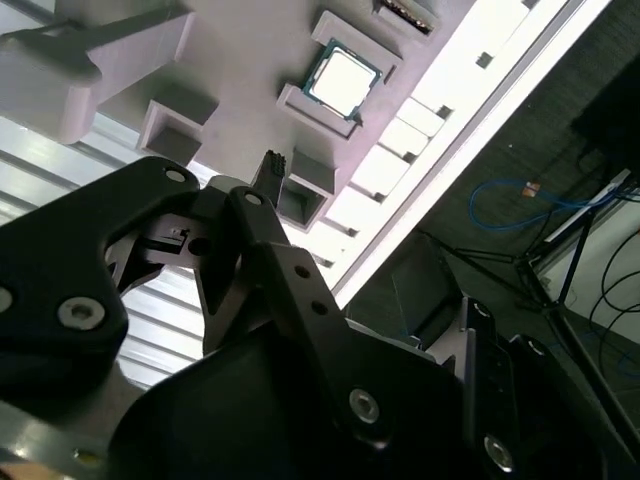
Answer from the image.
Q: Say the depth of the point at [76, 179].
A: ~317 millimetres
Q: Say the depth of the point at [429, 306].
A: ~131 millimetres
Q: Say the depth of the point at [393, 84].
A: ~259 millimetres
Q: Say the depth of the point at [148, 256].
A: ~102 millimetres
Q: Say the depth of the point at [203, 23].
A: ~242 millimetres
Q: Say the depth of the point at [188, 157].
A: ~270 millimetres
